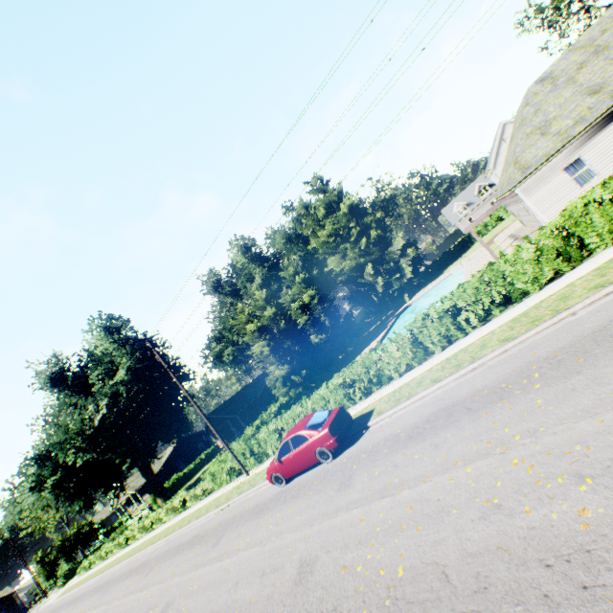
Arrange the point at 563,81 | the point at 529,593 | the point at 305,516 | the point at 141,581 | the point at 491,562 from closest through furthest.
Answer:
the point at 529,593 → the point at 491,562 → the point at 305,516 → the point at 141,581 → the point at 563,81

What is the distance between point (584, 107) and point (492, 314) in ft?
46.3

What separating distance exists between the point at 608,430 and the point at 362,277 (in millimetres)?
44073

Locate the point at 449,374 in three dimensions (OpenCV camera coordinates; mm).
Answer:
(4876, 2332, 10438)

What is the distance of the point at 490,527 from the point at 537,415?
8.13ft

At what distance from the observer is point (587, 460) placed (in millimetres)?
4445

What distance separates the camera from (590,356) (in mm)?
6309

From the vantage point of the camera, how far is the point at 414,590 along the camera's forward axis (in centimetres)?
466

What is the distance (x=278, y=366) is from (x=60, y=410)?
25892 millimetres

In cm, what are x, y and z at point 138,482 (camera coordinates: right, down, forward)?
(-2701, 2824, 4925)

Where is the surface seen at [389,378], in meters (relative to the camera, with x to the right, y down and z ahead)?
(4.27, 3.73, 15.80)

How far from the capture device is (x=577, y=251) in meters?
10.5

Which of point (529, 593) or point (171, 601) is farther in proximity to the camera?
point (171, 601)

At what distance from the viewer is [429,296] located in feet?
131

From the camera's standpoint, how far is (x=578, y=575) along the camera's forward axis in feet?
11.1

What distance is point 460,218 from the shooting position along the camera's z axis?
64.8 m

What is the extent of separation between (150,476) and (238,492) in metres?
27.8

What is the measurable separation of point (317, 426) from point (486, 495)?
756 centimetres

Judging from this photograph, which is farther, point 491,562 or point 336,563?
point 336,563

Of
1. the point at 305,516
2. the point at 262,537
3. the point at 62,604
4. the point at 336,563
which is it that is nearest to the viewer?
the point at 336,563

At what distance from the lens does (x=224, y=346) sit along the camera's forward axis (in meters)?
53.3

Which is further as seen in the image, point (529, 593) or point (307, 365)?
point (307, 365)

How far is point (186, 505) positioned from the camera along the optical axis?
26906 mm
